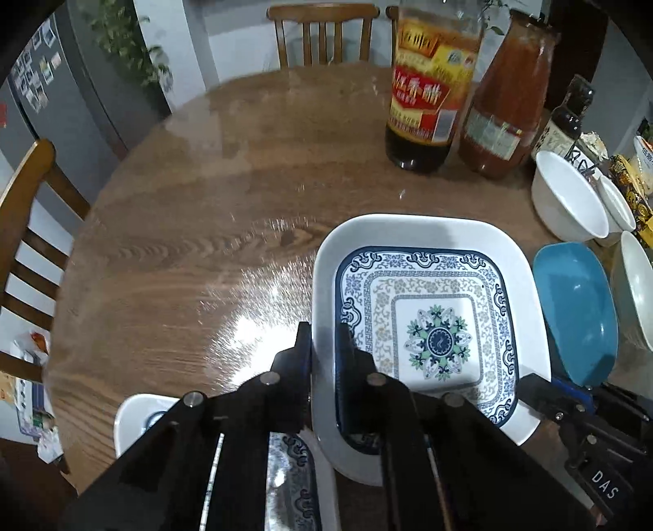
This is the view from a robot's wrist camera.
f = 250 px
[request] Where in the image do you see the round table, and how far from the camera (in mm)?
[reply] (196, 213), 201 millimeters
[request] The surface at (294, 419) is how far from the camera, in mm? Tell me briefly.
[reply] I'd say 66 millimeters.
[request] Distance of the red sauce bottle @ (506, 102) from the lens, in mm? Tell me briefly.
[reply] I'd say 146 millimeters.
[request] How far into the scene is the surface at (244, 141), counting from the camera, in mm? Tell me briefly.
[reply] Around 249 millimeters.
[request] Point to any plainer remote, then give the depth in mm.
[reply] I can't find the plainer remote in this picture.
